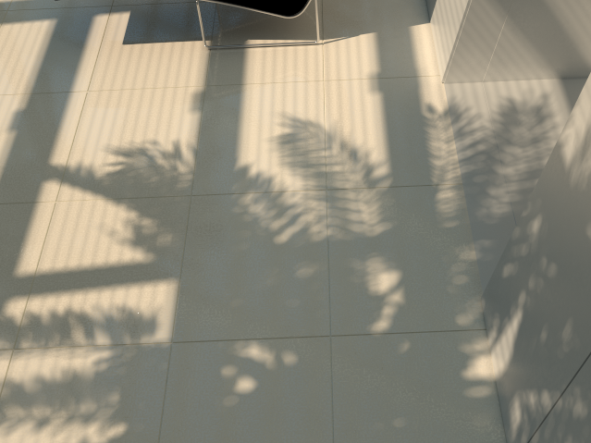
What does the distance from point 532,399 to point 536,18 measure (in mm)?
2881

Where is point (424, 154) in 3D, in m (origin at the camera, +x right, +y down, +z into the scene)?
(0.81, -0.41, 5.12)

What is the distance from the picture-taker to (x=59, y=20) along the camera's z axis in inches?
259

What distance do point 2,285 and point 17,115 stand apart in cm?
159

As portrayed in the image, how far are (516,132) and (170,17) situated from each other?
287cm

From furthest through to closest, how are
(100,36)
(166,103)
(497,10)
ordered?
(100,36), (166,103), (497,10)

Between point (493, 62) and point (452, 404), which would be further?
point (493, 62)

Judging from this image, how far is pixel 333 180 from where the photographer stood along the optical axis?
500cm

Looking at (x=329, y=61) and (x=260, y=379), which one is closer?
(x=260, y=379)

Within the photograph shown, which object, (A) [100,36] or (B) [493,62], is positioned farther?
(A) [100,36]

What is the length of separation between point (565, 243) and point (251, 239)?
196 centimetres

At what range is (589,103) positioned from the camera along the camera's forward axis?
325 centimetres

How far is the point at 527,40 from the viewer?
5415 millimetres

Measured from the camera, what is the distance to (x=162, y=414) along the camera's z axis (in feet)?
12.6

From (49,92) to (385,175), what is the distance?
2.49 meters

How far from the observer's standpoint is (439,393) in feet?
12.5

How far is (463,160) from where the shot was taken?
5055 mm

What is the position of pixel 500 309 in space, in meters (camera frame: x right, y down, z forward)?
(1.01, 0.43, 3.90)

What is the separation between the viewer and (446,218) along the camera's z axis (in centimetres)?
469

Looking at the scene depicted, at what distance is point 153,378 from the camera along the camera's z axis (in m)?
4.00

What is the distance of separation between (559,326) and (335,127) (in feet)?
8.34

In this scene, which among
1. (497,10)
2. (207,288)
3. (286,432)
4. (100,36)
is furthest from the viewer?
(100,36)

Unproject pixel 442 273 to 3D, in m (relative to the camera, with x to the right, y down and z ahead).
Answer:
(0.80, 0.28, 4.38)
